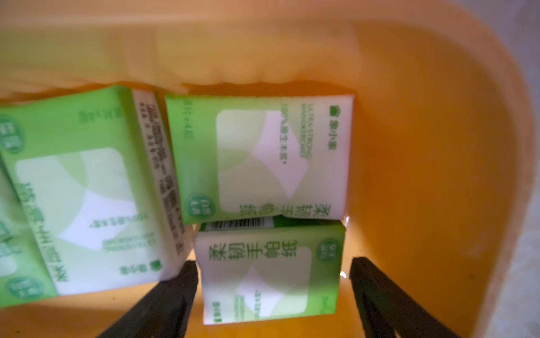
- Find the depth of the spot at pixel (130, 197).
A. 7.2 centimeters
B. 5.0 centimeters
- A. 7.2 centimeters
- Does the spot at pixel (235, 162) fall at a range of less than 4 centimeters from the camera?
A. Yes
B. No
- B. No
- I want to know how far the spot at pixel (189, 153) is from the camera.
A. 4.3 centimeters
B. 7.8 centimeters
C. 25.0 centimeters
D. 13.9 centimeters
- B. 7.8 centimeters
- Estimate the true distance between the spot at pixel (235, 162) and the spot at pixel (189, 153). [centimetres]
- 1.9 centimeters
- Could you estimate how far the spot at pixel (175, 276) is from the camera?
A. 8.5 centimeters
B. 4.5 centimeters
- A. 8.5 centimeters
